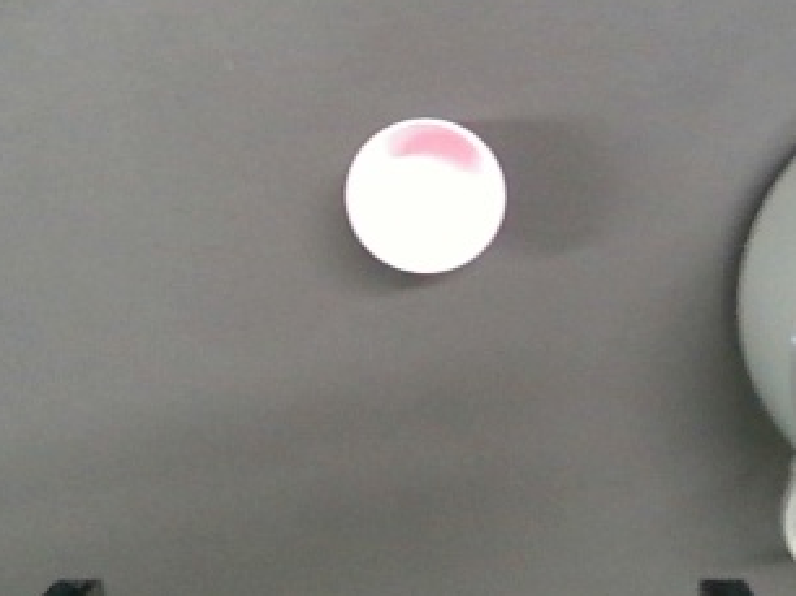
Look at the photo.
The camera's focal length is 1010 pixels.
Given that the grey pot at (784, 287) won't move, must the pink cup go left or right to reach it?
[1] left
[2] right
2
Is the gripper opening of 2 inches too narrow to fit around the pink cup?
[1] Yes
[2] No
1
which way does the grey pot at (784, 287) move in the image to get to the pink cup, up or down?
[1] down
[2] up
2
